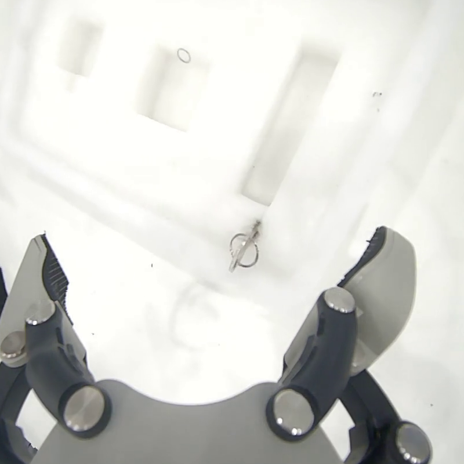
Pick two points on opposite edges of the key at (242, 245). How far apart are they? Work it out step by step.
True size ≈ 1.8 cm
Edges: (230, 245), (257, 247)
Size in pixels = √((257 − 230)² + (247 − 245)²) = 27 px
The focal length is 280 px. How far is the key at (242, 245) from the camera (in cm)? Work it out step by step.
Depth = focal length × true size / size in pixels = 280 × 1.8 / 27 = 18.7 cm
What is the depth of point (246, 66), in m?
0.17
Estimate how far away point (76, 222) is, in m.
0.28
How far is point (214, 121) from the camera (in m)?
0.18
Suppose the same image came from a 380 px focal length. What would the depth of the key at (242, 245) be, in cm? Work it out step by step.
Depth = focal length × true size / size in pixels = 380 × 1.8 / 27 = 25.3 cm
